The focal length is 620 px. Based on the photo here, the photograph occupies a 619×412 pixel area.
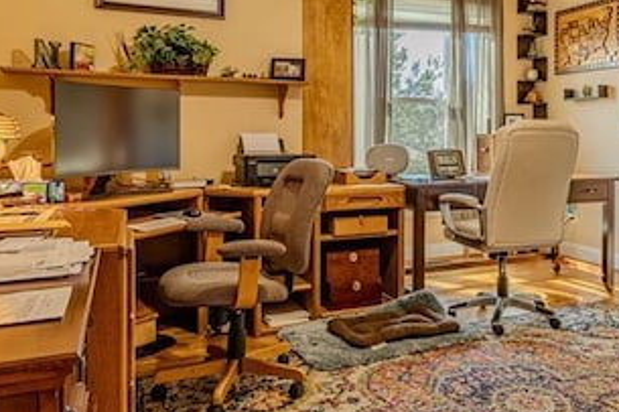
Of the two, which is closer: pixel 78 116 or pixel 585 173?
pixel 78 116

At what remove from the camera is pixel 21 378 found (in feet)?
2.60

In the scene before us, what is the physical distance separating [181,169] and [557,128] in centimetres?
208

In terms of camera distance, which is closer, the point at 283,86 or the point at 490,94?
the point at 283,86

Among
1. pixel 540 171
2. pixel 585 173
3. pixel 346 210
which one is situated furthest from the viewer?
pixel 585 173

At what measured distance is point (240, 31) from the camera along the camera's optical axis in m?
3.68

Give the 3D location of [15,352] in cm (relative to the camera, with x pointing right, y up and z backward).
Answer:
(-33, -16, -82)

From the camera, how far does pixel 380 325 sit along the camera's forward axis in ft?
10.5

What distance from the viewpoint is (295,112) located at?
12.7ft

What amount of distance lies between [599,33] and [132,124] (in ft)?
10.9

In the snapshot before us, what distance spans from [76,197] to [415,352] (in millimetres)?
1676

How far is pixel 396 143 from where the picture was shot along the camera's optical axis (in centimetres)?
475

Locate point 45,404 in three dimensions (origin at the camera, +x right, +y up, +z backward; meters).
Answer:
(-0.29, -0.22, -0.82)

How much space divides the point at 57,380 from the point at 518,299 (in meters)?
2.85

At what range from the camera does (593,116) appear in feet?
14.6

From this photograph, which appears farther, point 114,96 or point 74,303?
point 114,96

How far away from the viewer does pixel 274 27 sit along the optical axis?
3747mm

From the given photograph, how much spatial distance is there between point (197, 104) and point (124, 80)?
0.39 m

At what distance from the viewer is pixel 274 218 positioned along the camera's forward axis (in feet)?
8.86

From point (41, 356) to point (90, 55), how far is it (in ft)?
9.34

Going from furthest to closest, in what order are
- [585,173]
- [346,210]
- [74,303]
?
1. [585,173]
2. [346,210]
3. [74,303]

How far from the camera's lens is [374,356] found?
288 centimetres

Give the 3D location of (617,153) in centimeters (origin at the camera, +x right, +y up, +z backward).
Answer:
(230, 38, -423)
